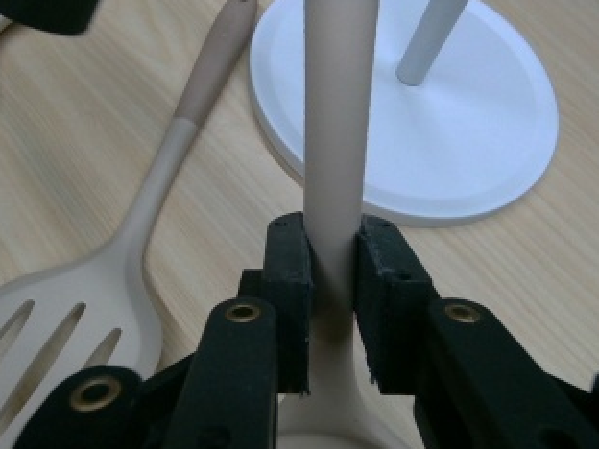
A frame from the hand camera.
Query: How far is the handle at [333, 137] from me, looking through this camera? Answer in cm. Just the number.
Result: 7.2
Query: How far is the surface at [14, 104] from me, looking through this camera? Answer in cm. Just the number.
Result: 23.2
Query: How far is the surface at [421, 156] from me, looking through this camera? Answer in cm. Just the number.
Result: 25.0
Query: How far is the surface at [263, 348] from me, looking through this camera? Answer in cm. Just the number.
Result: 6.2
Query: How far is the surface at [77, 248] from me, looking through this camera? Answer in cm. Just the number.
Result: 20.6
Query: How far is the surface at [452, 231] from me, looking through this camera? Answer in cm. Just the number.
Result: 24.5
